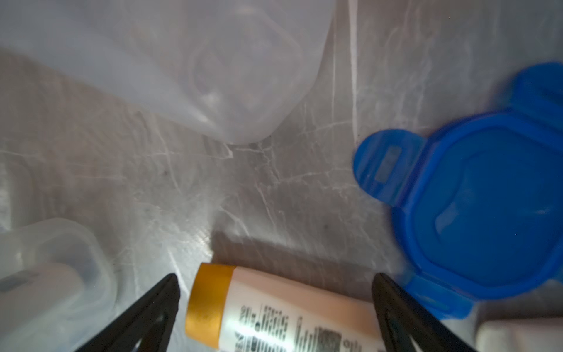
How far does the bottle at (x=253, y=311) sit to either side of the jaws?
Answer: 0.4 in left.
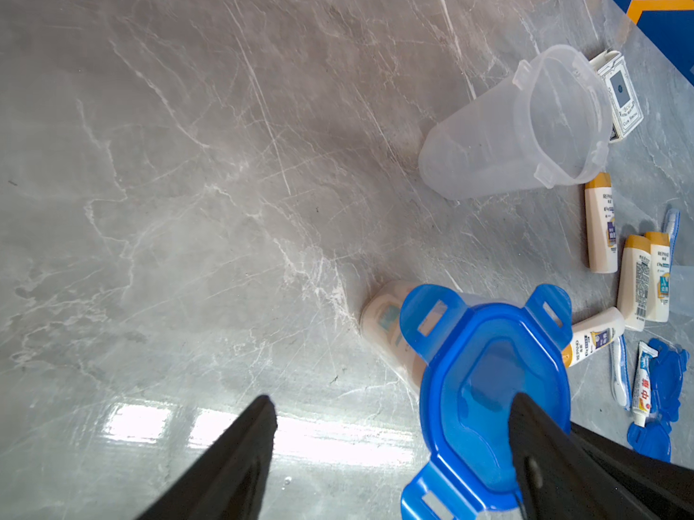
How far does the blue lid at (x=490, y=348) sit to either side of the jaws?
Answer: 1.9 in right.
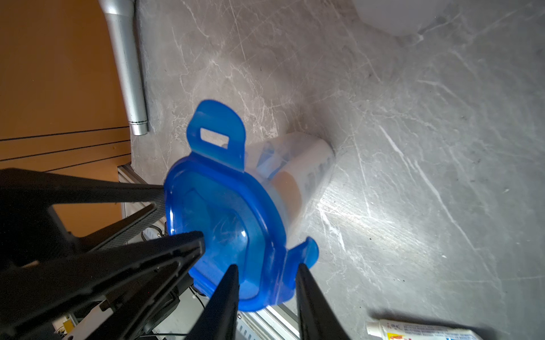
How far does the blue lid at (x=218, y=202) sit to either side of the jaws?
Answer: 0.9 in left.
